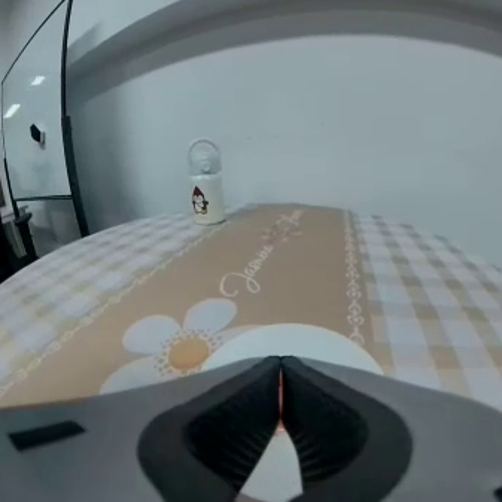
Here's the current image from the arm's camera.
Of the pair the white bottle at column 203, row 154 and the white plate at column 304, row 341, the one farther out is the white bottle.
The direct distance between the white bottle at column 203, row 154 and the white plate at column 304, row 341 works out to 49.9 centimetres.
